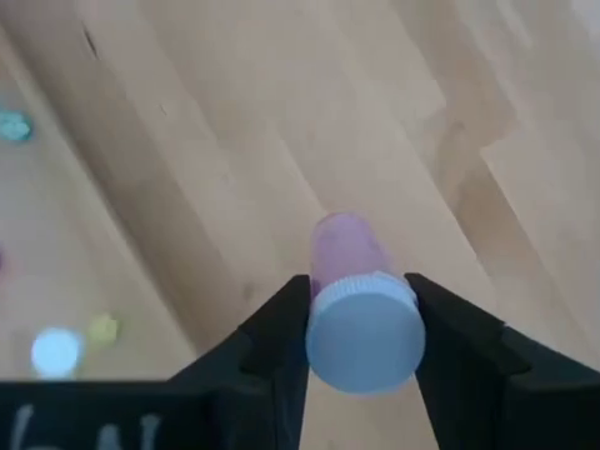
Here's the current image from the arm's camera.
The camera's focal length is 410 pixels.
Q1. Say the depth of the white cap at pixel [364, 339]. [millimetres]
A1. about 84 millimetres

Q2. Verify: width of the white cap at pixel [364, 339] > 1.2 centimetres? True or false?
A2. true

